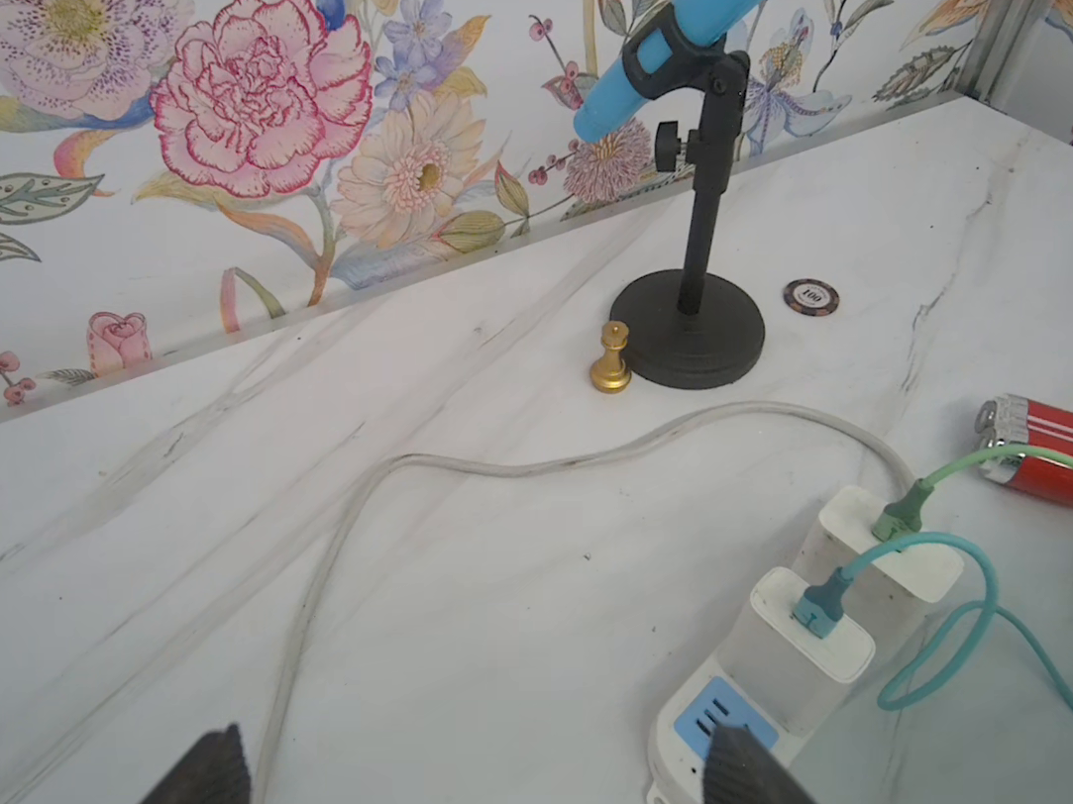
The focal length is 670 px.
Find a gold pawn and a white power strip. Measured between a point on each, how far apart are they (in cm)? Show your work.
Gold pawn: pixel (609, 371), depth: about 46.5 cm
White power strip: pixel (775, 681), depth: about 28.5 cm
Difference in the image plane: about 13.4 cm
Depth difference = 46.5 - 28.5 = 18.0 cm
Total distance = sqrt(difference in the image plane^2 + depth difference^2) = sqrt(13.4^2 + 18.0^2) = 22.4 cm
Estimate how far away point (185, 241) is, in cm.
50.5
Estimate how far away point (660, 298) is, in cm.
50.4
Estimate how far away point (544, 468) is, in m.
0.43
